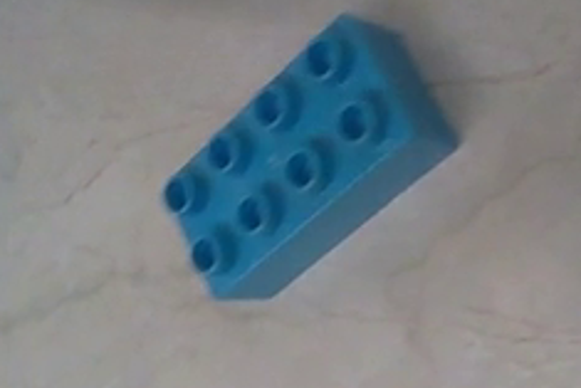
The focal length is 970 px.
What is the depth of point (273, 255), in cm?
21.1
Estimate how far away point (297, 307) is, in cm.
23.1
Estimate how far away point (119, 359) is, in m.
0.264
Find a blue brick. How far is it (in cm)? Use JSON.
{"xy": [344, 127], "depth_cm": 19.5}
